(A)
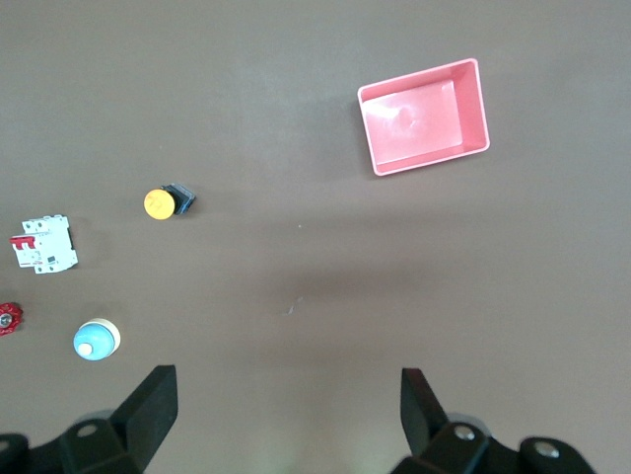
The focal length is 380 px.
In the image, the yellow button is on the left.
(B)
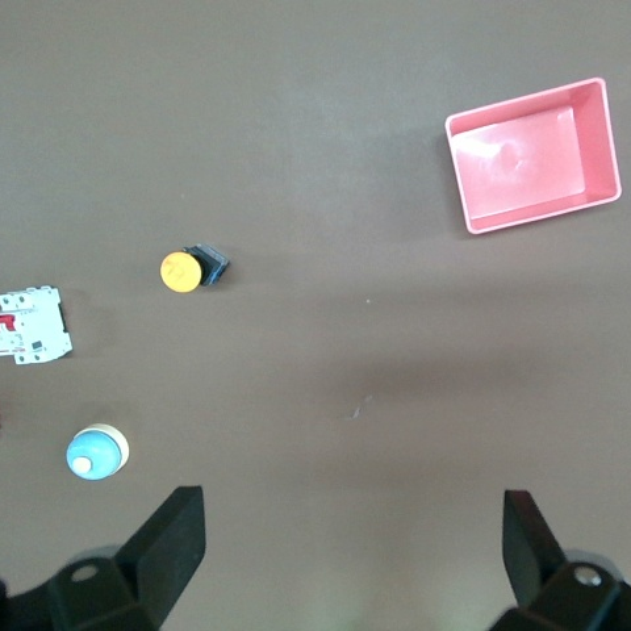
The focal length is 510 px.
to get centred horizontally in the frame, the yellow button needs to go right.
